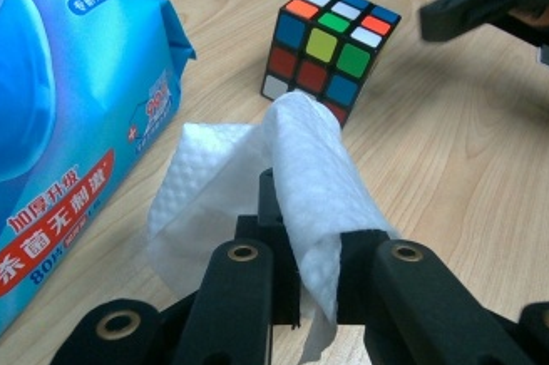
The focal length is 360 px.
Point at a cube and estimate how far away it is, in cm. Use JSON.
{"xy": [335, 29], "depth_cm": 18.4}
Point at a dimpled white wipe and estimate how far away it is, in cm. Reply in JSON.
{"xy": [226, 153], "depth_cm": 12.0}
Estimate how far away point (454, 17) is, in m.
0.172
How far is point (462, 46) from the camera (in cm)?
33.7
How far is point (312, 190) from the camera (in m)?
0.084
